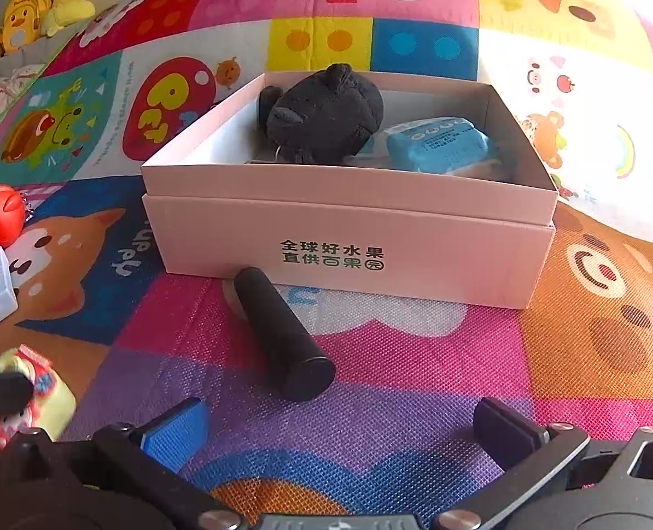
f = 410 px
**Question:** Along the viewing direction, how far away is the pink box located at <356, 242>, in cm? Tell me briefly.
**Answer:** The pink box located at <356, 242> is at a depth of 18.7 cm.

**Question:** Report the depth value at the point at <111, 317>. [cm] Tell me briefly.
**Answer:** In camera coordinates, the point at <111, 317> has a depth of 20.1 cm.

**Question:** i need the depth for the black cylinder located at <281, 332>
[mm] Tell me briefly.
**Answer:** The distance between the lens and the black cylinder located at <281, 332> is 163 mm.

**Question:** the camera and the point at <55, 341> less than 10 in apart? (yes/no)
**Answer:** Yes

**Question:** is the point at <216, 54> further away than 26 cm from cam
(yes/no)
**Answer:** Yes

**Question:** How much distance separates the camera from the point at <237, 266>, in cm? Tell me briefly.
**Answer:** Relative to the camera, the point at <237, 266> sits at a depth of 21.3 cm.

